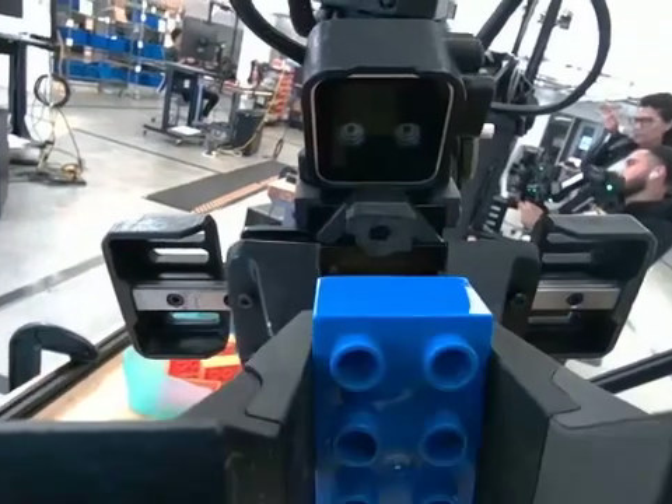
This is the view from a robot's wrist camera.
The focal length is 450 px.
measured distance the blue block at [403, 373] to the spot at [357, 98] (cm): 9.0
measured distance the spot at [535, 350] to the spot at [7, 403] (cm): 53.5
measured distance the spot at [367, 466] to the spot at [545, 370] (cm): 3.8
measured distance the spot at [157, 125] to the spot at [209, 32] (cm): 134.1
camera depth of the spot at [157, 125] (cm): 592.7
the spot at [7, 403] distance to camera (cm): 45.3
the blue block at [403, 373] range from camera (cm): 8.2
